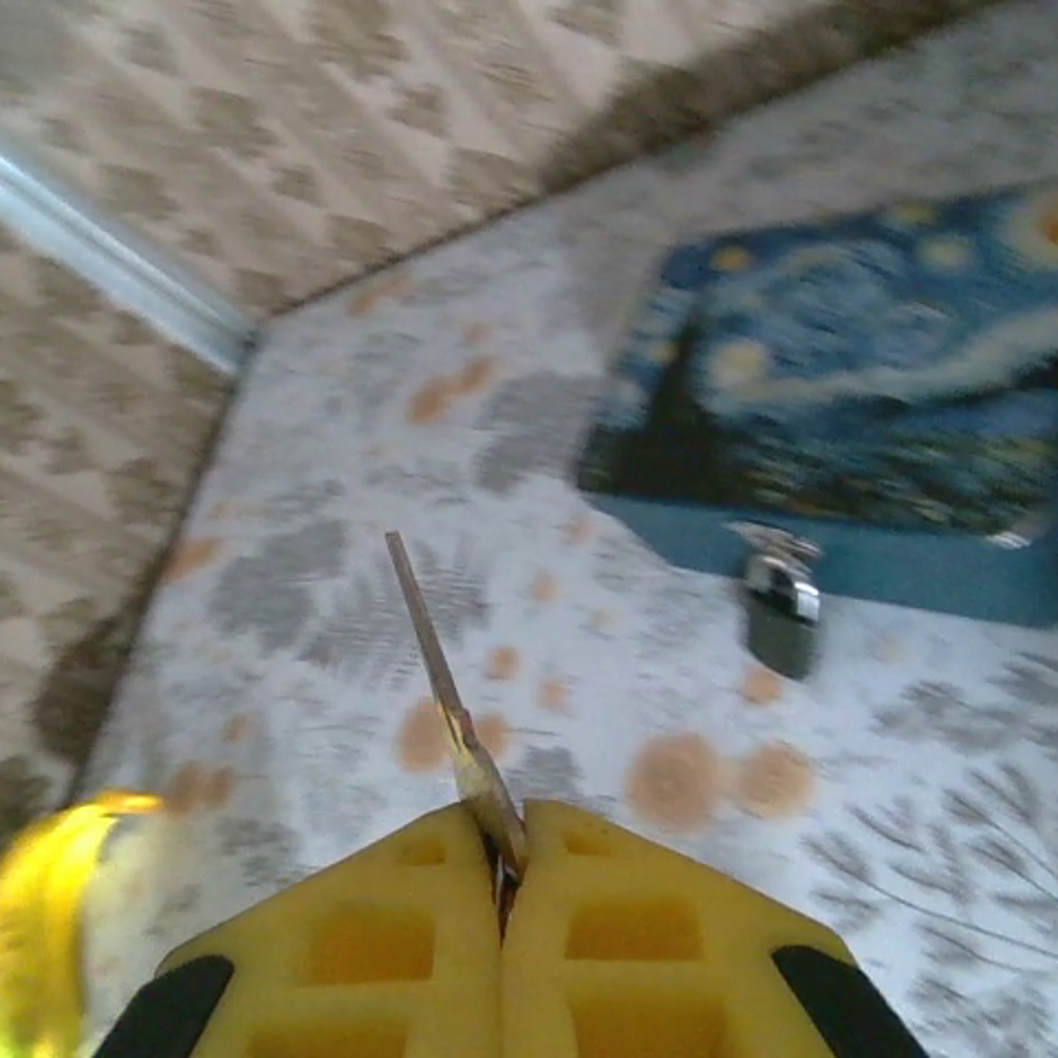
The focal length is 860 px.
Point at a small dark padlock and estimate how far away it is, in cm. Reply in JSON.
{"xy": [779, 583], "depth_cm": 32.4}
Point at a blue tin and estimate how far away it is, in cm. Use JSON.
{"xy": [895, 384], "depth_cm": 27.7}
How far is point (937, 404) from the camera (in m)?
0.265
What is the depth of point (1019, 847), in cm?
26.4
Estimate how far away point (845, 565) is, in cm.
30.0
